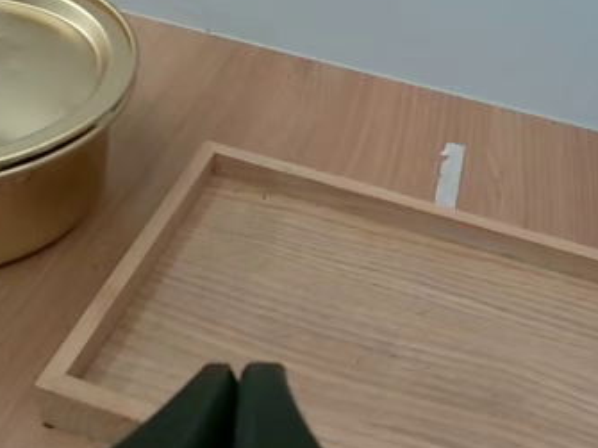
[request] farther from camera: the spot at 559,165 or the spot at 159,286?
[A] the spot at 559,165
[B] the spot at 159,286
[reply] [A] the spot at 559,165
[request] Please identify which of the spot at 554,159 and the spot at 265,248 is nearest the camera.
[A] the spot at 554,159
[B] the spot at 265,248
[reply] [B] the spot at 265,248
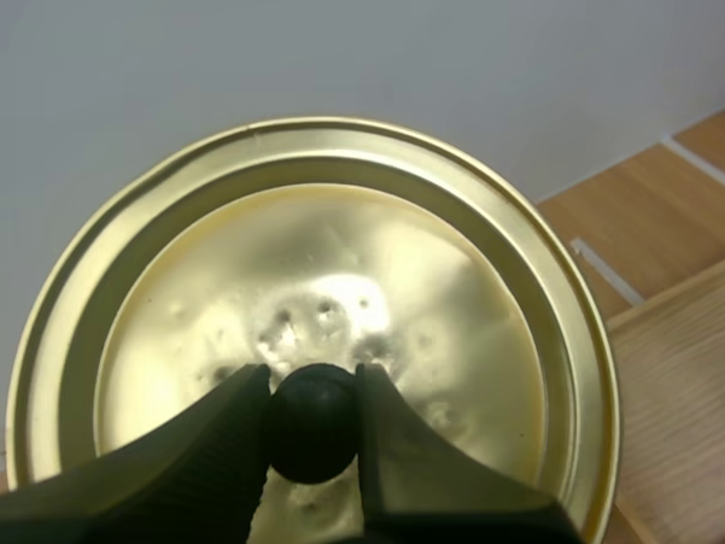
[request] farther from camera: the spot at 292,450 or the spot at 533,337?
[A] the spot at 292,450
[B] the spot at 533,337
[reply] [B] the spot at 533,337
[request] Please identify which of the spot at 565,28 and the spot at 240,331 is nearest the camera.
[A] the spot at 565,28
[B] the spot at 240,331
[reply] [B] the spot at 240,331
